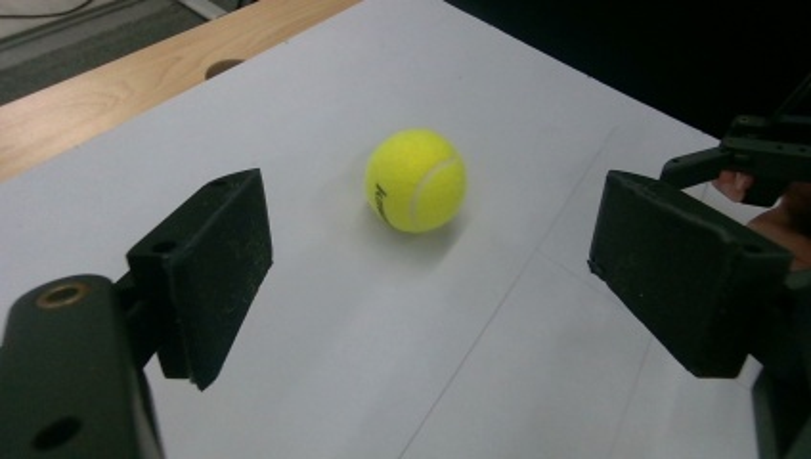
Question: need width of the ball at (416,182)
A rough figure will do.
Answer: Edge to edge, the ball at (416,182) spans 0.06 m.

